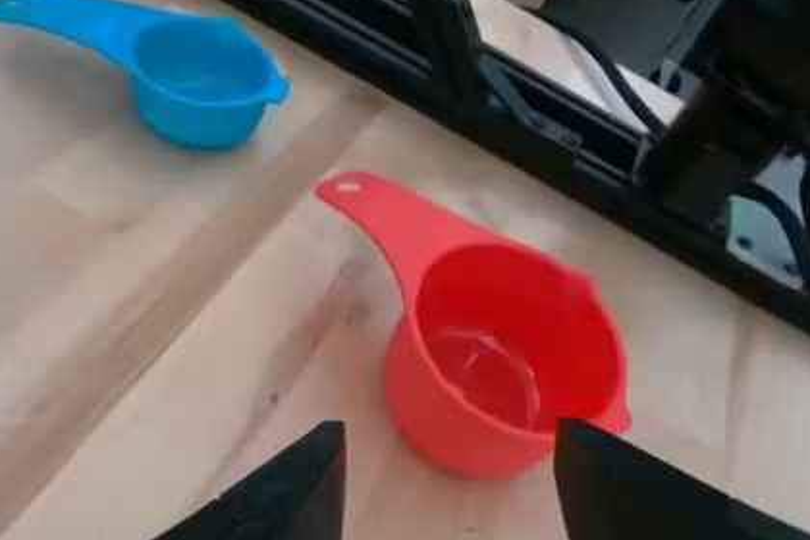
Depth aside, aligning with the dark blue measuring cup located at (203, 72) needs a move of 0.10 meters to the left and 0.07 meters up.
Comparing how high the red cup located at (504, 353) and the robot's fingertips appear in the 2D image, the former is higher.
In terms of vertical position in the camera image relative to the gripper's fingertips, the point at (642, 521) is further down.
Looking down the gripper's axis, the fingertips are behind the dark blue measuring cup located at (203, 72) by 0.24 meters.
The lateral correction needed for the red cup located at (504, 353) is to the right.
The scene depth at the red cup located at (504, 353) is 0.27 meters.
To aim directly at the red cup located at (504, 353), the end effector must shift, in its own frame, down.
